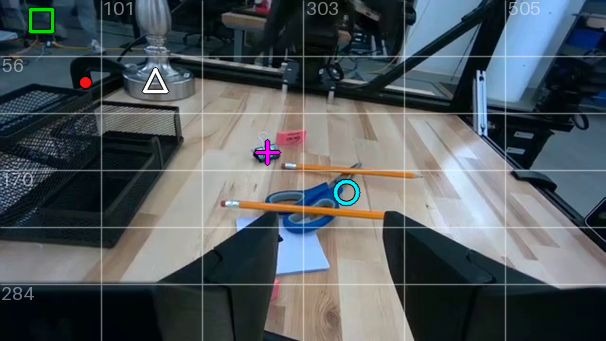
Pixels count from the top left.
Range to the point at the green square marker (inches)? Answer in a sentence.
From the lens, the point at the green square marker is about 151.7 inches away.
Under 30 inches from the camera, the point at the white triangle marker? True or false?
true
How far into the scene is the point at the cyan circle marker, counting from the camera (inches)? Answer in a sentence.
The scene depth at the point at the cyan circle marker is 15.4 inches.
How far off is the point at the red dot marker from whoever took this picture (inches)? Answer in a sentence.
Along the camera's viewing axis, the point at the red dot marker is 23.2 inches out.
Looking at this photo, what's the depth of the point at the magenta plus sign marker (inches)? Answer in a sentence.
The distance between the lens and the point at the magenta plus sign marker is 17.0 inches.
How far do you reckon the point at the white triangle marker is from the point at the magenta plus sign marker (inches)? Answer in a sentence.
The point at the white triangle marker and the point at the magenta plus sign marker sit about 11.4 inches from each other.
